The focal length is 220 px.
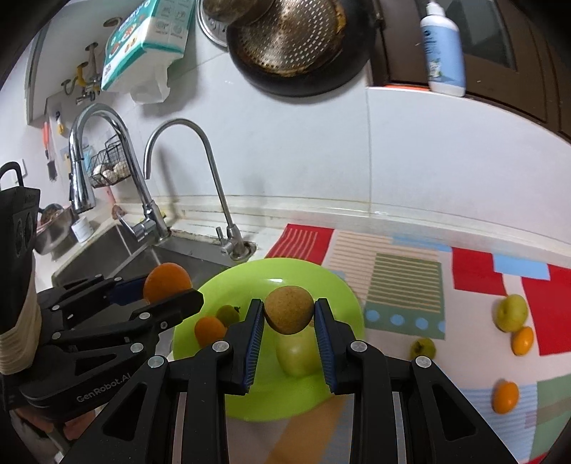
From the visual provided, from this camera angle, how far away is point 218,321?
0.735ft

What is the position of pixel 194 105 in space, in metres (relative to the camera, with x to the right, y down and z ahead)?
(-0.196, -0.291, 0.358)

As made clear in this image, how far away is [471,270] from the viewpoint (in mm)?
252

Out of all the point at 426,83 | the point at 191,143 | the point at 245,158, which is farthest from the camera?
the point at 191,143

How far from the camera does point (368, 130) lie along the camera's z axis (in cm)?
27.6

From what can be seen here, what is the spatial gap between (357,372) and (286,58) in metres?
0.333

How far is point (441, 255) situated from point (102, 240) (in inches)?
39.75

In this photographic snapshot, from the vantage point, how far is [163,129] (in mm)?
209

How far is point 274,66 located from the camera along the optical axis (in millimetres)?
230

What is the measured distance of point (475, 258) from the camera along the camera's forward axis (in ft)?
0.856

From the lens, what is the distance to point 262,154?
0.374m

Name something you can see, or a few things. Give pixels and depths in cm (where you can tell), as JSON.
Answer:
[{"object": "green apple", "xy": [512, 312]}, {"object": "small green fruit", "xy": [422, 348], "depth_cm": 17.1}, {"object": "round brown fruit", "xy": [289, 314], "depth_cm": 10.8}, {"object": "patterned mat", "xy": [407, 281], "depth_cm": 27.2}]

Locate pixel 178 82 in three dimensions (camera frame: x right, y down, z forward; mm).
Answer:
(-238, -352, 332)

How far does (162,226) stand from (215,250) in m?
0.202

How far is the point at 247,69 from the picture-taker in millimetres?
248

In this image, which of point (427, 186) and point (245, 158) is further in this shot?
point (245, 158)

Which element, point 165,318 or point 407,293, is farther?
point 407,293

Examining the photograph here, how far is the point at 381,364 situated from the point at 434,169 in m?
0.313
